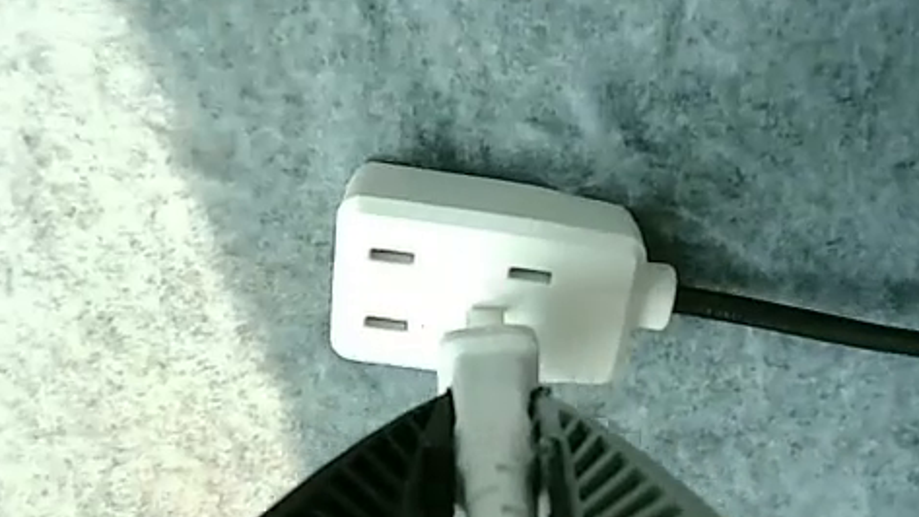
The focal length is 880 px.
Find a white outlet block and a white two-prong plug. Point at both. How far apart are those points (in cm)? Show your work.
White outlet block: pixel (476, 267), depth ≈ 13.9 cm
White two-prong plug: pixel (490, 362), depth ≈ 13.0 cm
Offset in the image plane ≈ 1.5 cm
Depth offset = 13.9 - 13.0 = 0.9 cm
Total distance = √(offset in the image plane² + depth offset²) = √(1.5² + 0.9²) = 1.7 cm
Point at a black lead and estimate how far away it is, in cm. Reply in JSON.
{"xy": [865, 337], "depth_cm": 15.5}
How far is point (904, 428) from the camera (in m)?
0.170
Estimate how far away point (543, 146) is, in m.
0.148
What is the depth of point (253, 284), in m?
0.160
